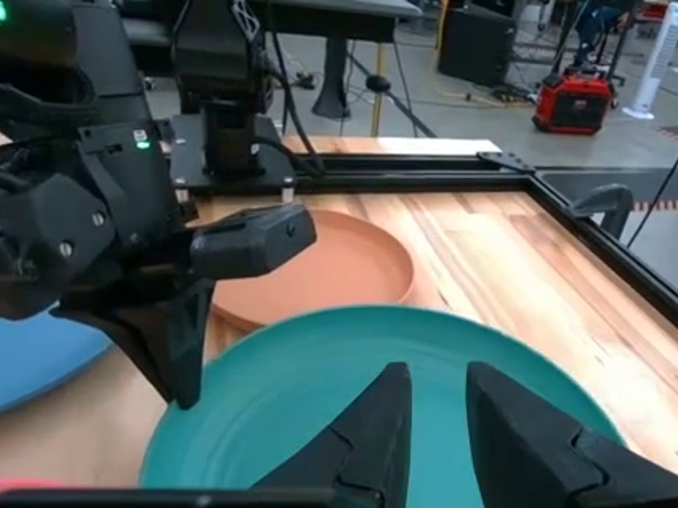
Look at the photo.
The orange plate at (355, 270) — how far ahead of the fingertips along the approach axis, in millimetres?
351 millimetres
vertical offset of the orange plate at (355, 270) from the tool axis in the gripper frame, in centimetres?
Down 9.1 centimetres
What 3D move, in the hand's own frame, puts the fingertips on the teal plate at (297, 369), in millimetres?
Left 75 millimetres, down 110 millimetres, forward 202 millimetres
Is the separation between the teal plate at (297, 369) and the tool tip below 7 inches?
No
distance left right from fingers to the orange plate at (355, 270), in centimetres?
Left 4.9 centimetres
